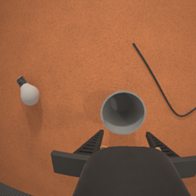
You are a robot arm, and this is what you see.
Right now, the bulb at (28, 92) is 0.274 metres from the gripper tips.
